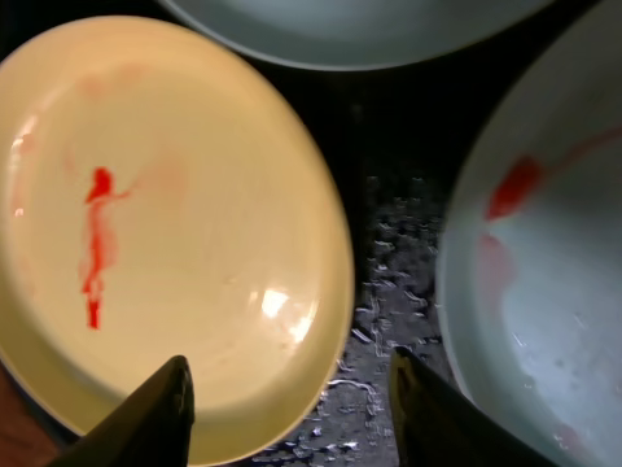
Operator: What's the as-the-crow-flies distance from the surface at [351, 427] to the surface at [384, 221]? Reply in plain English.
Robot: Looks like 8.6 centimetres.
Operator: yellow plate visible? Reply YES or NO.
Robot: YES.
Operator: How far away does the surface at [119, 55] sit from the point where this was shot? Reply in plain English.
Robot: The surface at [119, 55] sits about 15.5 centimetres away.
